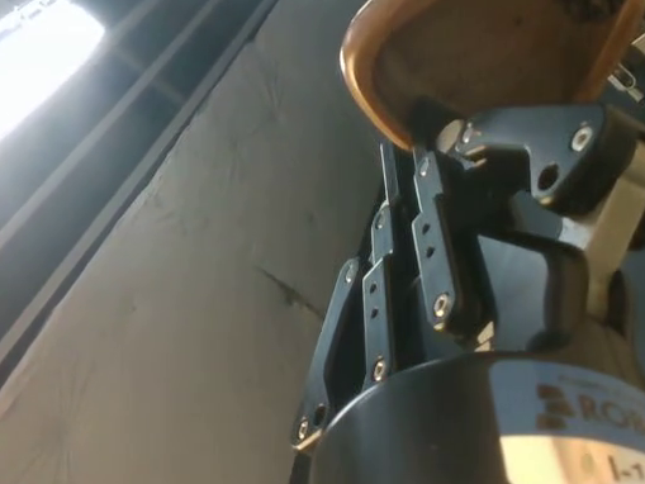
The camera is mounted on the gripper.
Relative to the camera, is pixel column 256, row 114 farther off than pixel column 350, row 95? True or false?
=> False.
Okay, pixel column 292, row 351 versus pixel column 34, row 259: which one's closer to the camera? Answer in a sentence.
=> Of pixel column 34, row 259 and pixel column 292, row 351, the one nearer the lens is pixel column 34, row 259.
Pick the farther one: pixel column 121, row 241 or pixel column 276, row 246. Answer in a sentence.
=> When pixel column 121, row 241 and pixel column 276, row 246 are compared by camera distance, the farther is pixel column 276, row 246.
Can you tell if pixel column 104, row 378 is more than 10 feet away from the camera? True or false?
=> False.
